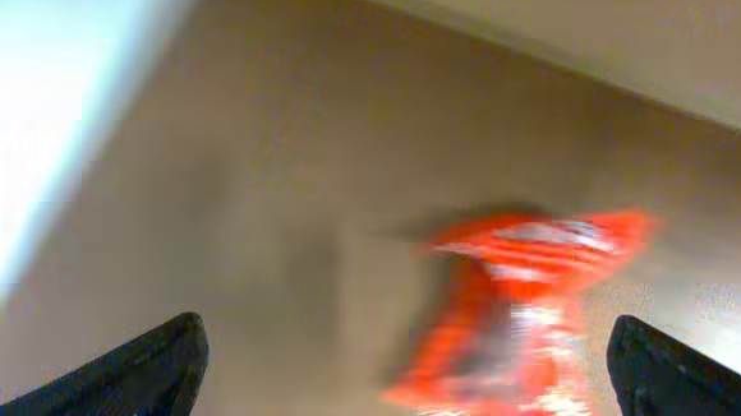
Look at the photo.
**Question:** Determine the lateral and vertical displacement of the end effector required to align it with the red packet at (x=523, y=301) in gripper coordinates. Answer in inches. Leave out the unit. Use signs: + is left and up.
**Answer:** -2.7, -3.6

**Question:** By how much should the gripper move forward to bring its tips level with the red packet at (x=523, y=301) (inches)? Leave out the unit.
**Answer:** 4.7

